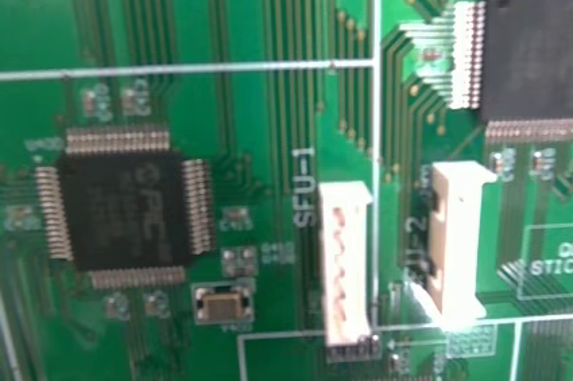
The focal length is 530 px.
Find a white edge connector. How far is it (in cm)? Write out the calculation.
Pixel: (343, 210)
Edge pixels: (345, 182), (345, 345)
Apparent span = 345 - 182 = 163 px
Real span: about 1.3 cm
Depth = focal length * real span / apparent span = 530 * 1.3 / 163 = 4.2 cm
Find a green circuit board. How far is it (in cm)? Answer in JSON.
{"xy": [232, 15], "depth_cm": 4.0}
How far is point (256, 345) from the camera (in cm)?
4.9
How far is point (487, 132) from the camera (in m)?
0.044
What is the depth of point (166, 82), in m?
0.041
